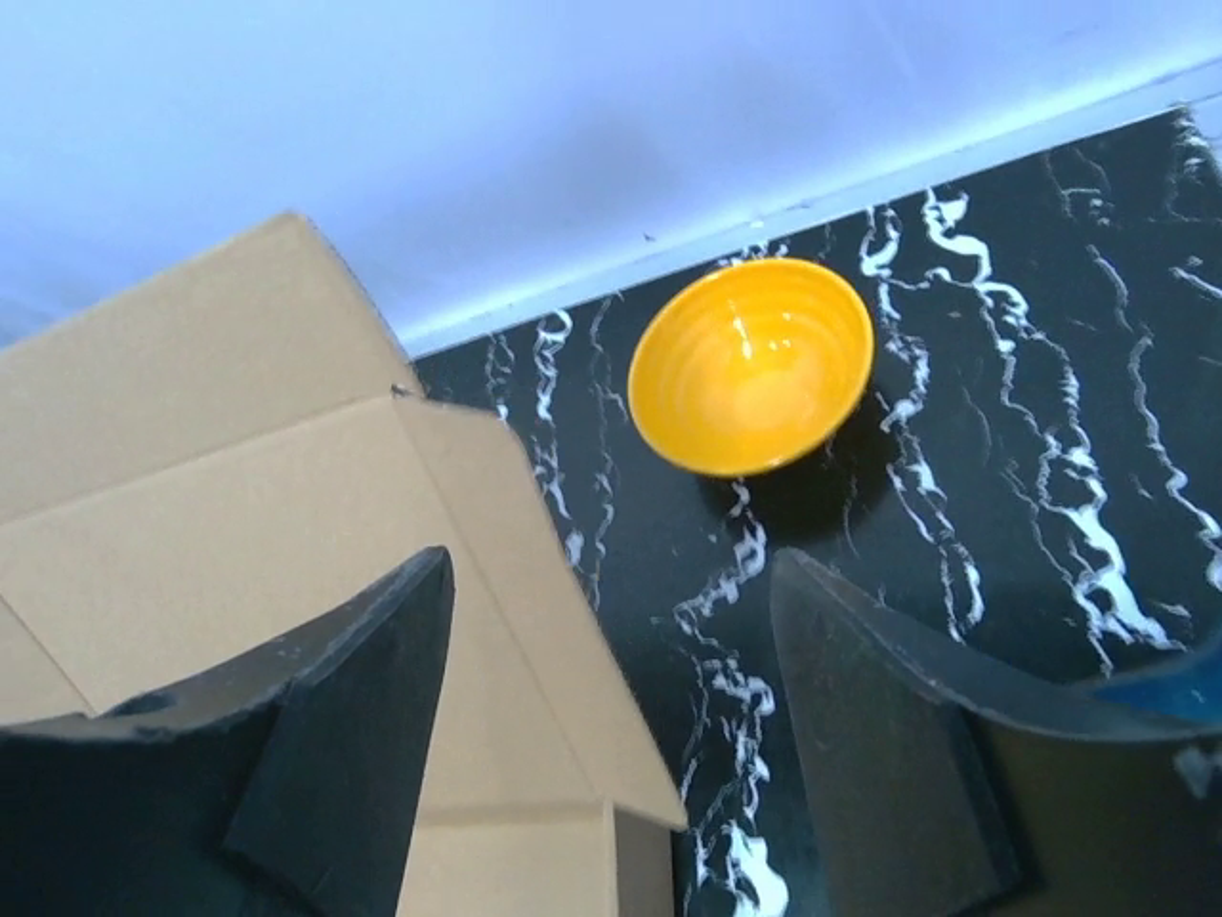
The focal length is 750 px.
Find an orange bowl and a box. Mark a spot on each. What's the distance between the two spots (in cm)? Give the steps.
Orange bowl: at (753, 363), depth ~ 40.7 cm
Box: at (226, 453), depth ~ 26.3 cm
Offset across the image ~ 21.8 cm
Depth offset = 40.7 - 26.3 = 14.4 cm
Straight-line distance = sqrt(offset across the image**2 + depth offset**2) = sqrt(21.8**2 + 14.4**2) = 26.1 cm
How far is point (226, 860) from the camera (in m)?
0.064
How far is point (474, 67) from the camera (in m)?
0.407
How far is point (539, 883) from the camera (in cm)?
35.3
